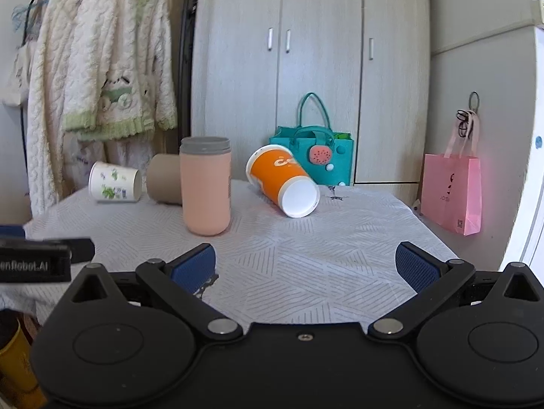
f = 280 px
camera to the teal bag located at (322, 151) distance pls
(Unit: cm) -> 94.2
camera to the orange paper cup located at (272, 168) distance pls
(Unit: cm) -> 42.3
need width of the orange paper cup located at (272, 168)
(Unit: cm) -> 6.5
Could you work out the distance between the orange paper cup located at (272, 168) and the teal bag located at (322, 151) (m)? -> 0.537
